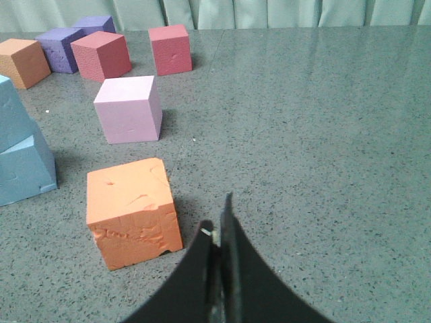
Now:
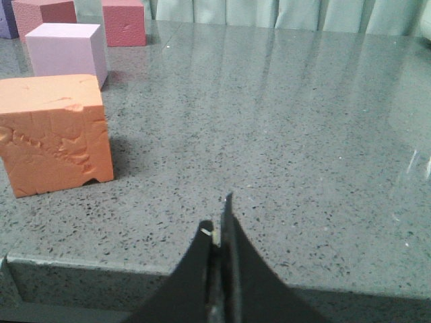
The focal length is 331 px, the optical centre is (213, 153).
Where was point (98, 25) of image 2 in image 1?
[152, 78]
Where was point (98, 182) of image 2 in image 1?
[170, 251]
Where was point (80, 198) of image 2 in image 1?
[158, 270]
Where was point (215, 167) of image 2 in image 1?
[267, 231]
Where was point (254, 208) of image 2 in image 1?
[304, 279]
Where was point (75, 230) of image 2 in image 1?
hidden
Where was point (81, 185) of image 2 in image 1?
[157, 256]
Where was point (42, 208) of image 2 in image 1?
[131, 281]
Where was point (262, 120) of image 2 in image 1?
[308, 167]
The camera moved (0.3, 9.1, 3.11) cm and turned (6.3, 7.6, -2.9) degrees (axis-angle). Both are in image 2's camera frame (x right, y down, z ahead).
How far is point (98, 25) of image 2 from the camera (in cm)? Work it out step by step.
Match in image 1: (152, 78)
Lens distortion: small
With the camera's turn undone = (152, 78) rotated by (-6.3, -7.6, 2.9) degrees = (110, 110)
Shift in y = 110 − 25 = 85 px
Pixels from centre = 110 − 153 = -43 px
Depth = (focal length × move down − pixels from centre × move ahead) / shift = (331 × 9.1 − (-43) × 3.11) / 85 = (3012.1 − (-133.73)) / 85 = 3145.83 / 85 = 37.0 cm
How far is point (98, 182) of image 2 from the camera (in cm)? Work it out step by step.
Match in image 1: (170, 251)
Lens distortion: small
With the camera's turn undone = (170, 251) rotated by (-6.3, -7.6, 2.9) degrees = (115, 292)
Shift in y = 292 − 182 = 110 px
Pixels from centre = 292 − 153 = 139 px
Depth = (focal length × move down − pixels from centre × move ahead) / shift = (331 × 9.1 − 139 × 3.11) / 110 = (3012.1 − 432.29) / 110 = 2579.81 / 110 = 23.5 cm
